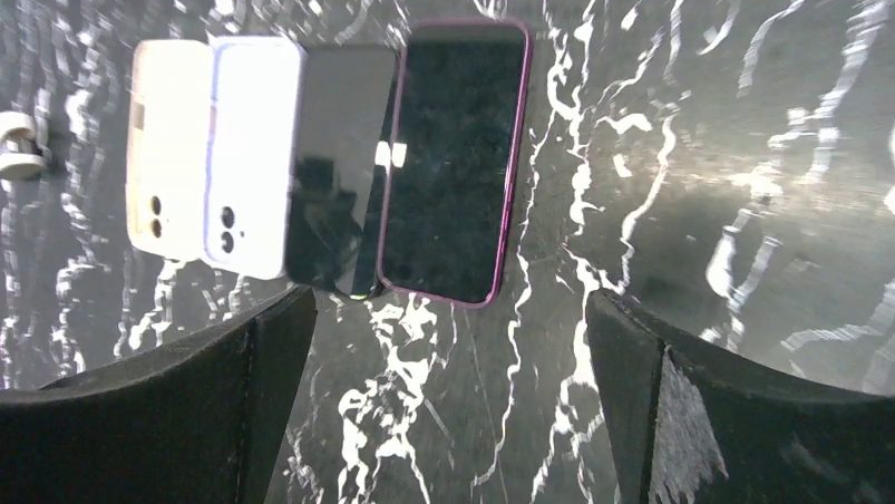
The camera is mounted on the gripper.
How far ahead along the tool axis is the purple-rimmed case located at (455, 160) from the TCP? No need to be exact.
The purple-rimmed case located at (455, 160): 11 cm.
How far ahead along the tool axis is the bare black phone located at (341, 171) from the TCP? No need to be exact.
The bare black phone located at (341, 171): 14 cm.
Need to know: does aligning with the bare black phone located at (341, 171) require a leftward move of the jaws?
yes
